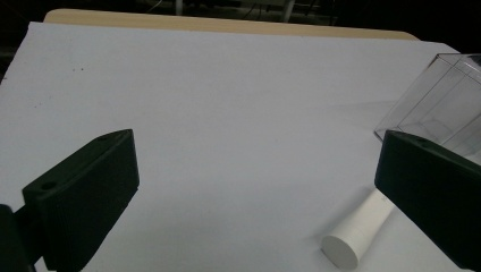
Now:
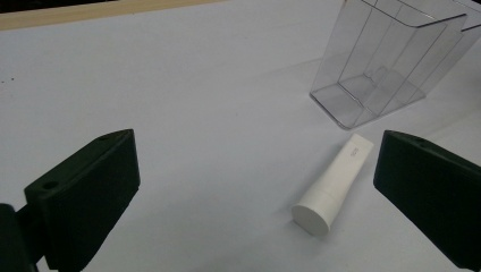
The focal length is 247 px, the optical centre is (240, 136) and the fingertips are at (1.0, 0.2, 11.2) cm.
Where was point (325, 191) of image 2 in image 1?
[357, 226]
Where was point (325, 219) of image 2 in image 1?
[355, 252]
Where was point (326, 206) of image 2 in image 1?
[357, 240]
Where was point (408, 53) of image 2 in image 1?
[461, 112]
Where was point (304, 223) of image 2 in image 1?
[332, 254]
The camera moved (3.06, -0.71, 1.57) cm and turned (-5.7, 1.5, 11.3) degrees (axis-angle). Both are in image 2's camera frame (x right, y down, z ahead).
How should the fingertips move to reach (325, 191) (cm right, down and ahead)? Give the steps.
Same point in image 1: (357, 226)
Lens distortion: small
With the camera's turn undone = (357, 226) rotated by (5.7, -1.5, -11.3) degrees = (359, 175)
Parallax in x = 359 - 325 = 34 px
Pixels from centre = 359 - 240 = 119 px
Depth = (focal length * move right - pixels from centre * move ahead) / parallax = (247 * 3.06 - 119 * 1.57) / 34 = (755.82 - 186.83) / 34 = 568.99 / 34 = 16.7 cm
Right of the camera = (x - centre x) * depth / focal length = (325 - 240) * 16.7 / 247 = 5.7 cm
Down from the camera = (y - centre y) * depth / focal length = (191 - 136) * 16.7 / 247 = 3.7 cm
From the fingertips = (right, down, depth) - fingertips = (5.7, 3.7, 16.7) - (1.0, 0.2, 11.2) = (4.7, 3.5, 5.5) cm
Between the fingers? no
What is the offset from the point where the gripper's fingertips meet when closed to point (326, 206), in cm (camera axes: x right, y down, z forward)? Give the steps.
Same point in image 1: (357, 240)
Lens distortion: small
With the camera's turn undone = (357, 240) rotated by (5.7, -1.5, -11.3) degrees = (361, 188)
Parallax in x = 361 - 326 = 35 px
Pixels from centre = 361 - 240 = 121 px
Depth = (focal length * move right - pixels from centre * move ahead) / parallax = (247 * 3.06 - 121 * 1.57) / 35 = (755.82 - 189.97) / 35 = 565.85 / 35 = 16.2 cm
Right of the camera = (x - centre x) * depth / focal length = (326 - 240) * 16.2 / 247 = 5.6 cm
Down from the camera = (y - centre y) * depth / focal length = (206 - 136) * 16.2 / 247 = 4.6 cm
From the fingertips = (right, down, depth) - fingertips = (5.6, 4.6, 16.2) - (1.0, 0.2, 11.2) = (4.6, 4.4, 5.0) cm
Between the fingers? no
